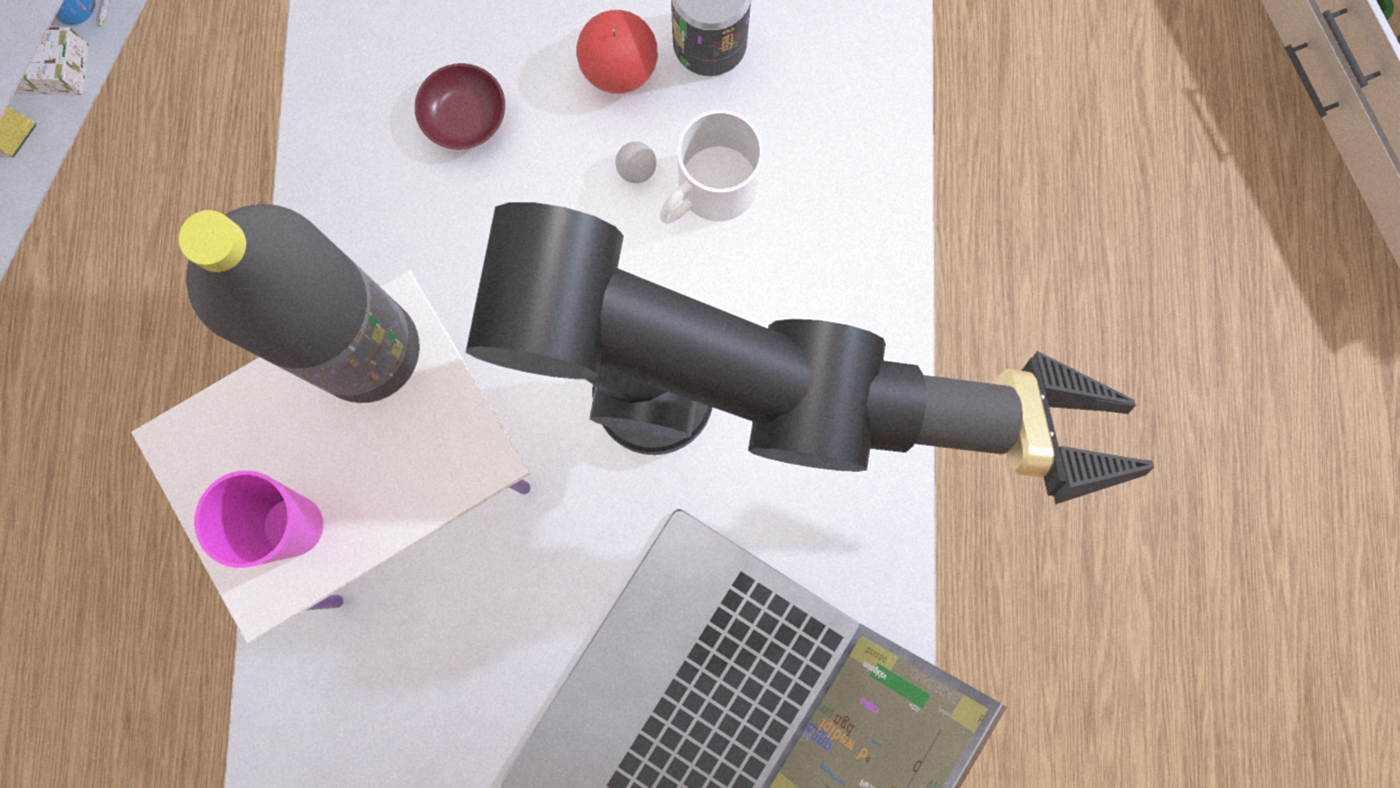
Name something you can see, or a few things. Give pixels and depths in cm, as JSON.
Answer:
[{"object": "bottle", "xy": [297, 301], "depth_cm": 70.6}, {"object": "can", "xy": [710, 34], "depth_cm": 109.6}]

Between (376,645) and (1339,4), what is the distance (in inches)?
67.65

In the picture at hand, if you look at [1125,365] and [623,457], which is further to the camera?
[1125,365]

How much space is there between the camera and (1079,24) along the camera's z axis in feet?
7.159

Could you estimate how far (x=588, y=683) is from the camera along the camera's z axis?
1089mm

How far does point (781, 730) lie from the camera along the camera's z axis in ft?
3.550

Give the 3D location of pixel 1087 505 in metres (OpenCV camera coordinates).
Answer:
(0.659, 0.190, 2.047)

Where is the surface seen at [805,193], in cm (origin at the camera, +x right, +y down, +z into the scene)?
(10.3, -19.5, 117.3)

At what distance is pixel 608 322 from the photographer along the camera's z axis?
763 millimetres

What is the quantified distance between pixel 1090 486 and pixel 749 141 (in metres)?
0.459

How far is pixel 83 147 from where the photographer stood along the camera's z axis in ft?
7.020

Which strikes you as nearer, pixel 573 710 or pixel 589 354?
pixel 589 354

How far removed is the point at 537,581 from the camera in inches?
43.89

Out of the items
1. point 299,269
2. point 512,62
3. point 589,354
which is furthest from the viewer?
point 512,62

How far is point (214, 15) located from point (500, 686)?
5.245ft

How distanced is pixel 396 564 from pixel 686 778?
329 millimetres

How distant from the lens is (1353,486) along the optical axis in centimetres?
205.4

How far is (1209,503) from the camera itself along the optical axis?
2.049 metres
